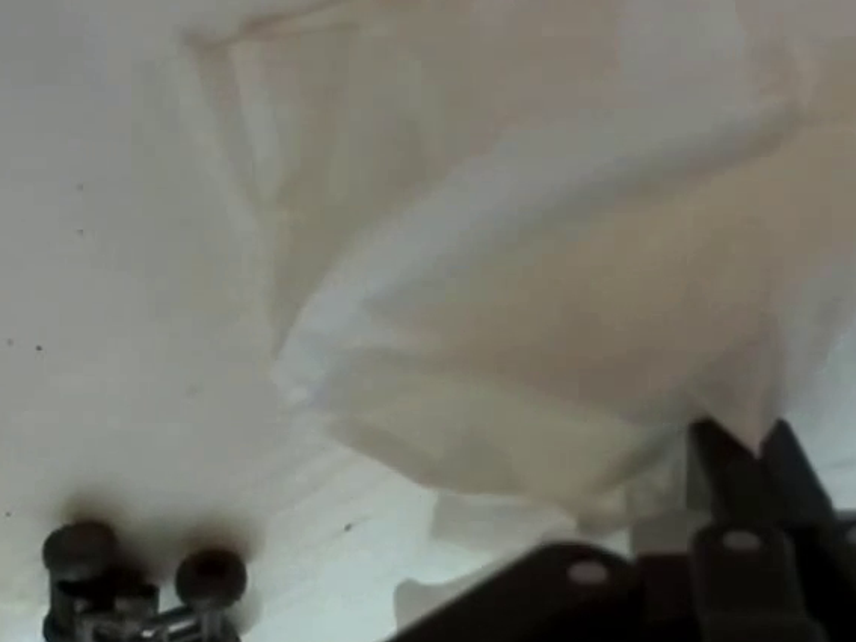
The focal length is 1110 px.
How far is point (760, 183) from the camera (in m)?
0.16
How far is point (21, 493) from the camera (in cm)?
21.9
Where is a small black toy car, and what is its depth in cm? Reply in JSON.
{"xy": [144, 604], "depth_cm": 21.5}
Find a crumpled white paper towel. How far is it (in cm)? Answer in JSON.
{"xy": [542, 277], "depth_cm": 17.0}
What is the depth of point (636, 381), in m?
0.17
